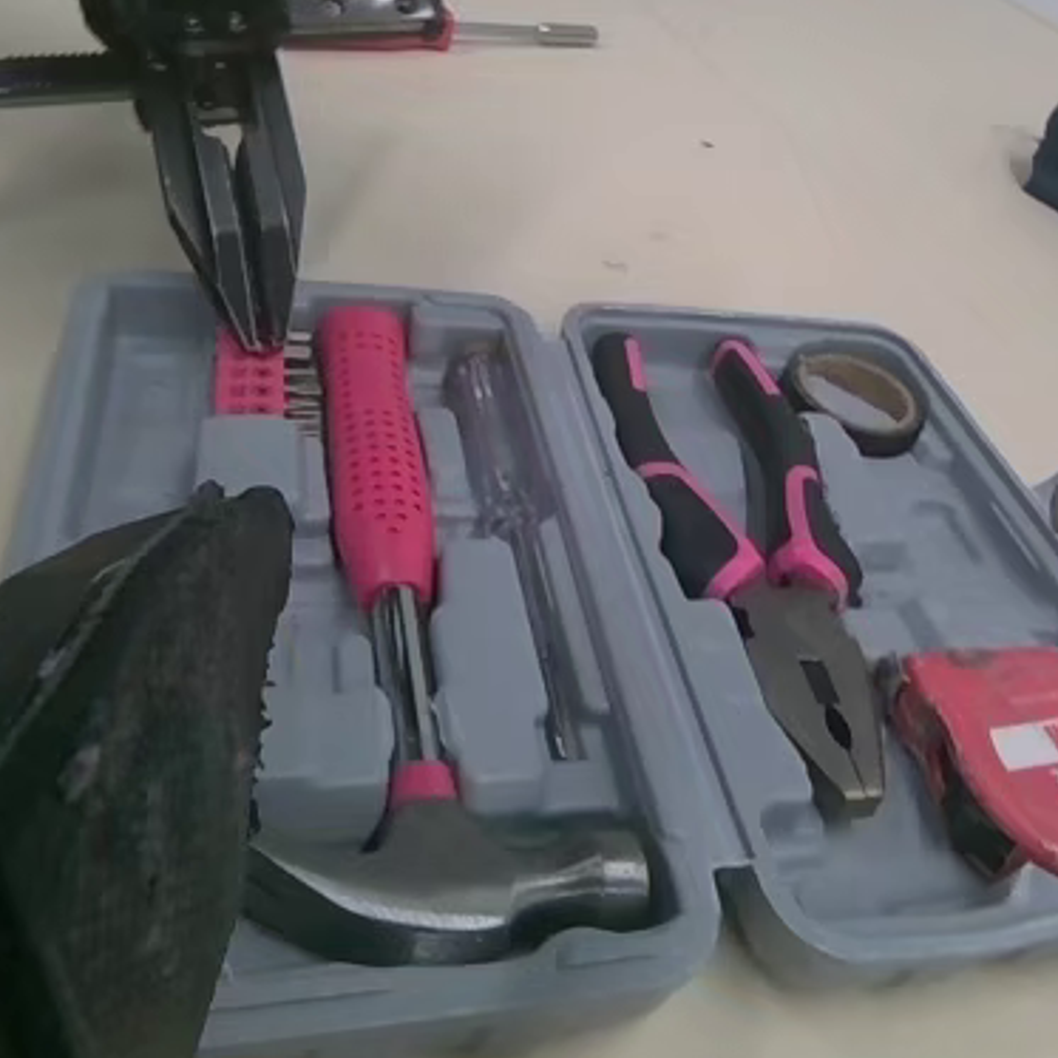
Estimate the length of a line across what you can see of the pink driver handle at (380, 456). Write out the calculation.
Actual size ≈ 2.1 cm
Opposite edges: (330, 461), (420, 453)
Size in pixels = √((420 - 330)² + (461 - 453)²) = 90 px
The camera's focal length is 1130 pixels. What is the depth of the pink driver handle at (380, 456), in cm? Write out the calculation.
Depth = focal length × actual size / size in pixels = 1130 × 2.1 / 90 = 26.4 cm
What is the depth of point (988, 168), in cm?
58.7
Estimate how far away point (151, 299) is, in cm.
29.1
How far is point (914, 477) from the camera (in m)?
0.329
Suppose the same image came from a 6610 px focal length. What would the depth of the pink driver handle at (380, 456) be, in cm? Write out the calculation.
Depth = focal length × actual size / size in pixels = 6610 × 2.1 / 90 = 154.2 cm
